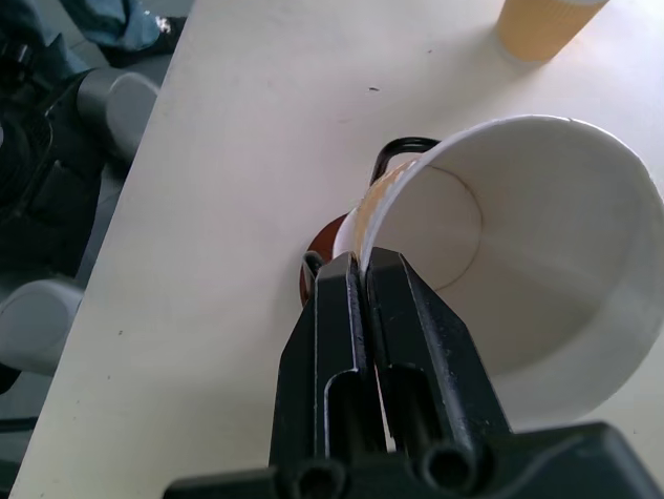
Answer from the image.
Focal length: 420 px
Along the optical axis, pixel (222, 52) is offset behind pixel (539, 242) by 17.8 cm.
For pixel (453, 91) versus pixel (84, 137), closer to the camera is pixel (453, 91).
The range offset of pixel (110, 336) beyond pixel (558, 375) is 13.3 cm.
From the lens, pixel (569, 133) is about 8.9 cm away.
